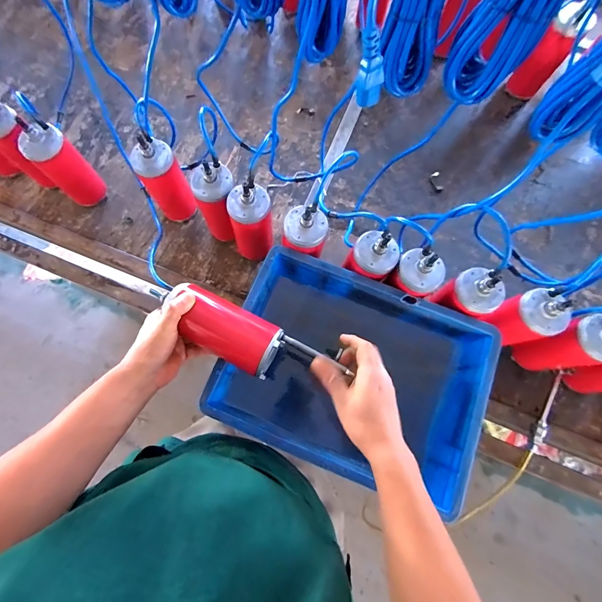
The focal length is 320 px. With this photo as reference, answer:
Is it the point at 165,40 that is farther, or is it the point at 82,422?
the point at 165,40

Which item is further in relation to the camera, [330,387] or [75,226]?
[75,226]

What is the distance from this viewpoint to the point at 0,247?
665 mm

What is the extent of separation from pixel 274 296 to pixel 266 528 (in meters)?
0.388

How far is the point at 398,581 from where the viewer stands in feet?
1.093

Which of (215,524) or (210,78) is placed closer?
(215,524)

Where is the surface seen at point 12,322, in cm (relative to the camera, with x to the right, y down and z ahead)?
(-128.7, 9.4, 136.9)

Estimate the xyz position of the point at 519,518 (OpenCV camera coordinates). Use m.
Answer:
(0.828, 0.828, 1.254)

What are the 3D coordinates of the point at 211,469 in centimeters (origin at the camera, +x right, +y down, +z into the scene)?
(-10.2, 18.9, 35.5)

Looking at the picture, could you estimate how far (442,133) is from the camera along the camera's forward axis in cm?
77.2

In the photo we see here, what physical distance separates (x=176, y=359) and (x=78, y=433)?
0.464 ft

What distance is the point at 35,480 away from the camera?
32.1 cm

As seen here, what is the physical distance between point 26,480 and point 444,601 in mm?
425

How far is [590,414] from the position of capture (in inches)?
24.66

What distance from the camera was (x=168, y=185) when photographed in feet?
2.097

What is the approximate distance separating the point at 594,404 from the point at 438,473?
359 millimetres

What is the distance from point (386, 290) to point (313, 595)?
0.399 m

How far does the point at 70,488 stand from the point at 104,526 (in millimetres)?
159

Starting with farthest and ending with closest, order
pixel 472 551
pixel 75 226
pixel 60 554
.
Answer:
pixel 472 551, pixel 75 226, pixel 60 554

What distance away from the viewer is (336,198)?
2.394 ft

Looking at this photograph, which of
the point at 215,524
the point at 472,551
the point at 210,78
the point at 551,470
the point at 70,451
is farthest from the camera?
the point at 472,551

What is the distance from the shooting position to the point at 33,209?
69.7 cm

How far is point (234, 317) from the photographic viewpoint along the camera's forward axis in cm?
50.7
